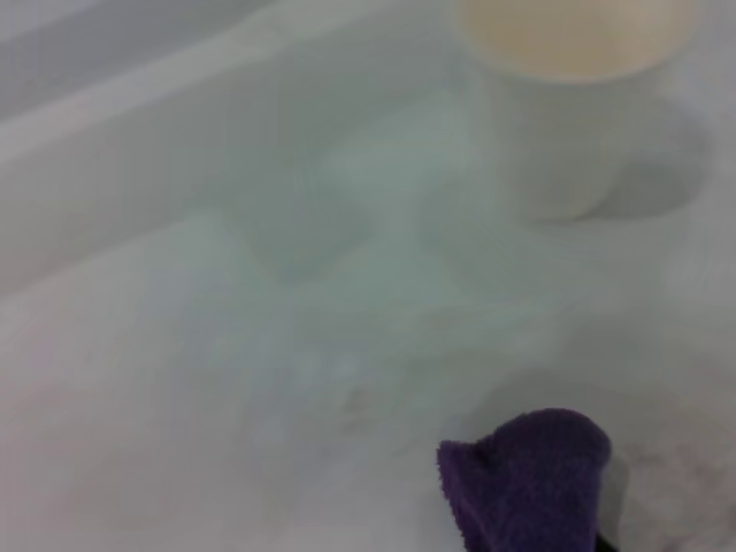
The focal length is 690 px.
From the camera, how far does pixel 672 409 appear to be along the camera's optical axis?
23.2 centimetres

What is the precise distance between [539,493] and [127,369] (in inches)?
6.00

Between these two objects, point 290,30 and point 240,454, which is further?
point 290,30

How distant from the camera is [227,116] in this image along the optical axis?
1.050ft

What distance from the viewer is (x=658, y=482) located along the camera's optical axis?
221mm

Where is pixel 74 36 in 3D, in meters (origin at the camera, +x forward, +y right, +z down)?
(0.359, -0.154, -0.123)

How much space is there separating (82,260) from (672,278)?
9.04 inches

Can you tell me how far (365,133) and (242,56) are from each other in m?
0.081

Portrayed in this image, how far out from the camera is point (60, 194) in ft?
0.996

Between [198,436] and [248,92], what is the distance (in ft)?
0.544

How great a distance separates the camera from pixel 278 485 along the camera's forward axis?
23.0 centimetres

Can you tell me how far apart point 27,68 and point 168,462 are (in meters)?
0.225

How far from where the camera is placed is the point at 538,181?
26.1 centimetres

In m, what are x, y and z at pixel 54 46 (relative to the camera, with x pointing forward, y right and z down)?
(0.355, -0.162, -0.117)

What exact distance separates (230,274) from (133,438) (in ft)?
0.232

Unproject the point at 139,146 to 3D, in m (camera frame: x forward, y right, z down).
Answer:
(0.315, -0.106, -0.059)

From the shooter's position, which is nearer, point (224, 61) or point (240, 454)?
point (240, 454)

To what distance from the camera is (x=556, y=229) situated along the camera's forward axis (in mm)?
273

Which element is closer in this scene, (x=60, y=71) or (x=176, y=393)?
(x=176, y=393)

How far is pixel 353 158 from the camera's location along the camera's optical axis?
0.988 feet

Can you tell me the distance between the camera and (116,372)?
25.7 cm
